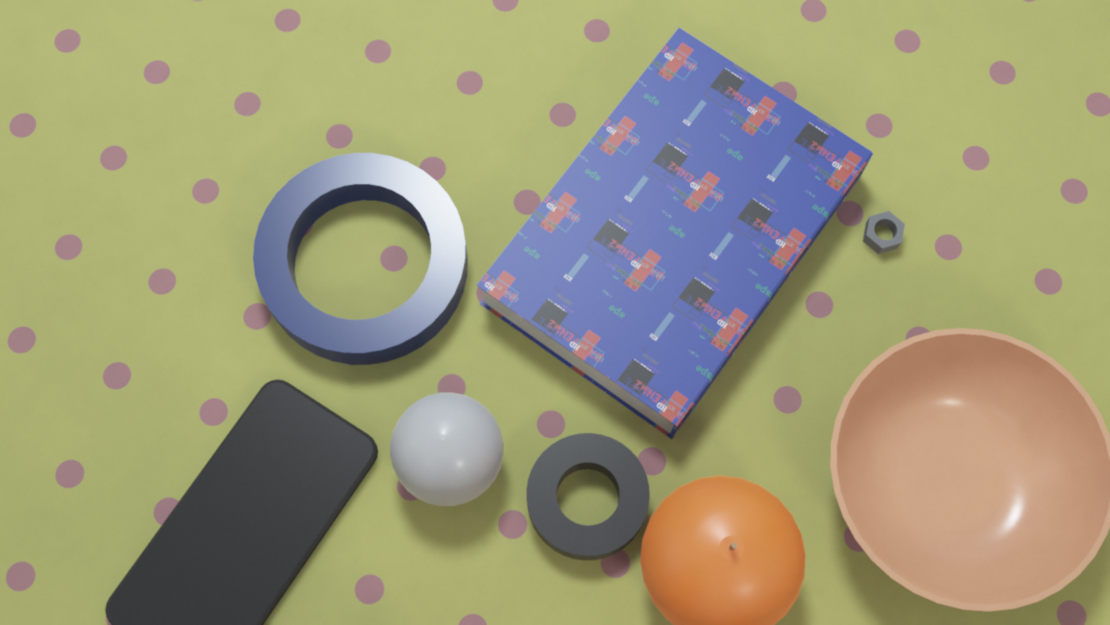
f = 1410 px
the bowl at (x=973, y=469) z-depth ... 730 mm
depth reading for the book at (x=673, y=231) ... 737 mm
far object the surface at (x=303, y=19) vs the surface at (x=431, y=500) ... the surface at (x=303, y=19)
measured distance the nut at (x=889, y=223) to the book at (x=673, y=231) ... 124 mm
